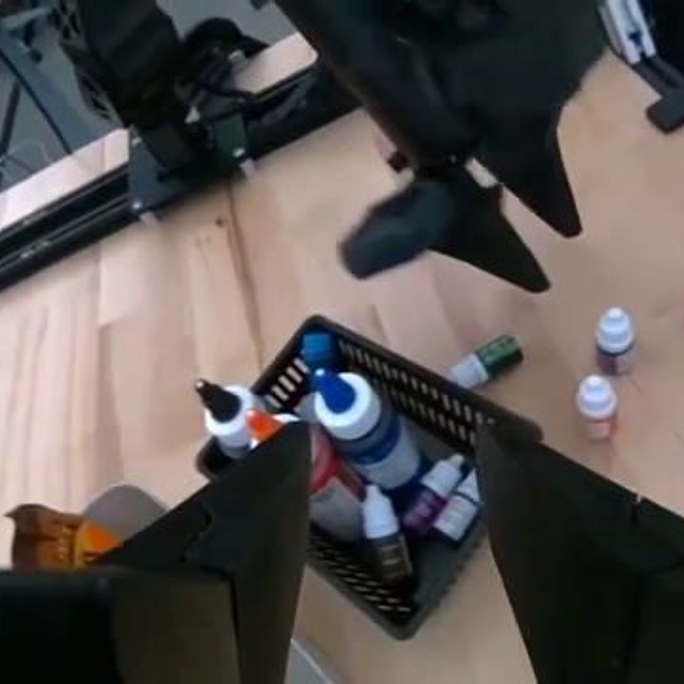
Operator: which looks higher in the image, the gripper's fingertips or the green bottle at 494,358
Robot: the green bottle at 494,358
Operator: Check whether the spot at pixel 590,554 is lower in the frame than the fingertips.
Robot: yes
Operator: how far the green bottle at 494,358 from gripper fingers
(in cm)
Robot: 25.4cm
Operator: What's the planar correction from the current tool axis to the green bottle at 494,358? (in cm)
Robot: right 7.7cm / down 7.0cm
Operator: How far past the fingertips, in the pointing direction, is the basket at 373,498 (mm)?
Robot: 166mm
